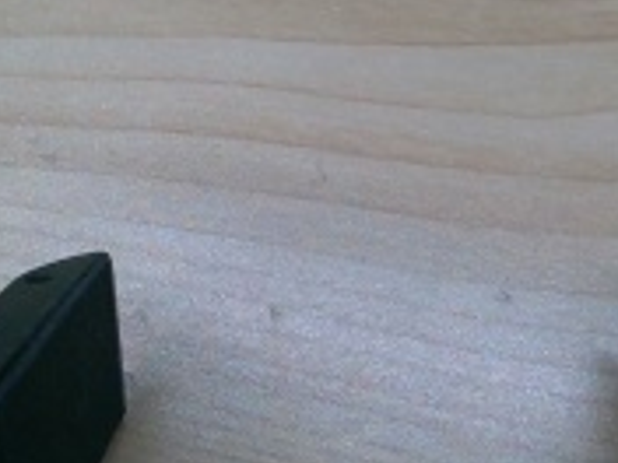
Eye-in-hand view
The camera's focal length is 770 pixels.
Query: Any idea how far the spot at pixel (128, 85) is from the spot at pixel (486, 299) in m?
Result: approximately 0.071 m
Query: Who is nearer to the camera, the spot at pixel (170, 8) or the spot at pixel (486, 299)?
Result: the spot at pixel (486, 299)
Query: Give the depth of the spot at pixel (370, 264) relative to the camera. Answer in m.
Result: approximately 0.117 m
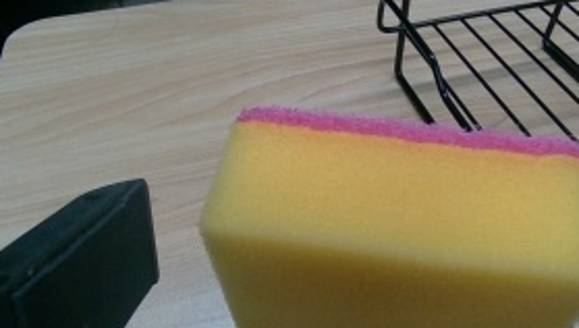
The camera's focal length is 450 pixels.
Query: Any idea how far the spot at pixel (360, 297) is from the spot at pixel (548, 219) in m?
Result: approximately 0.037 m
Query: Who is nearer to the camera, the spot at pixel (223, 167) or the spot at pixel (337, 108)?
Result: the spot at pixel (223, 167)
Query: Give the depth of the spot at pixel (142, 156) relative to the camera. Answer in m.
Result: approximately 0.236 m
